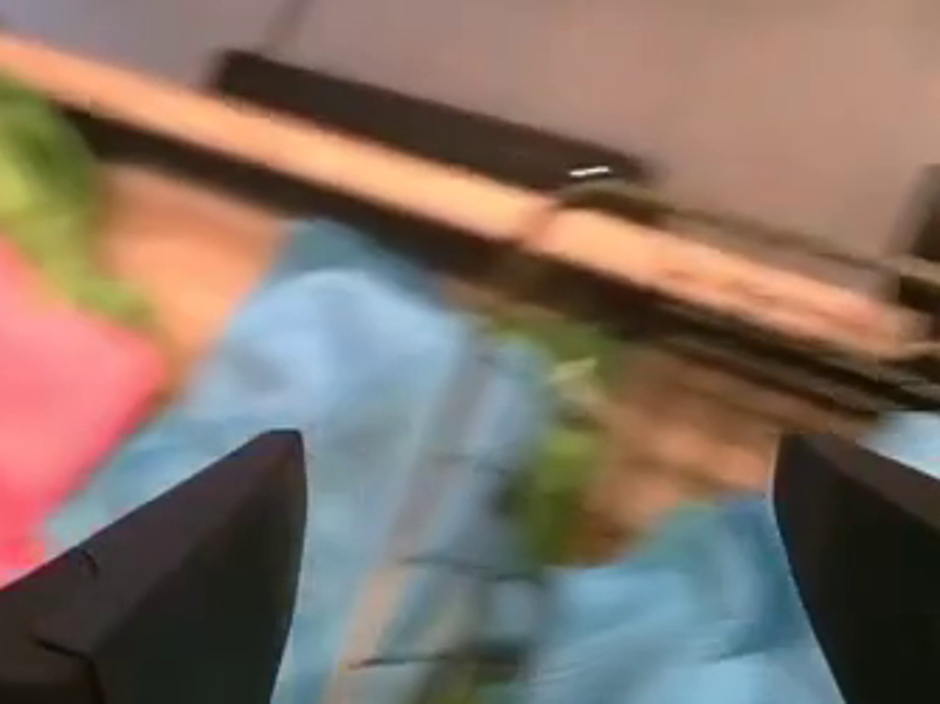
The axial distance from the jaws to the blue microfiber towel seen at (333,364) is 0.217 m.
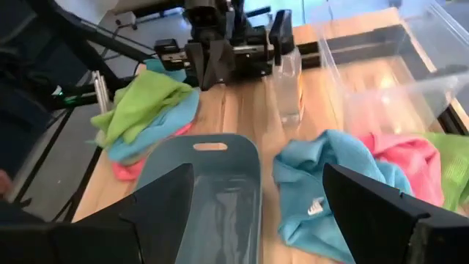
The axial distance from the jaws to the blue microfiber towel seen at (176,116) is 0.406 m.
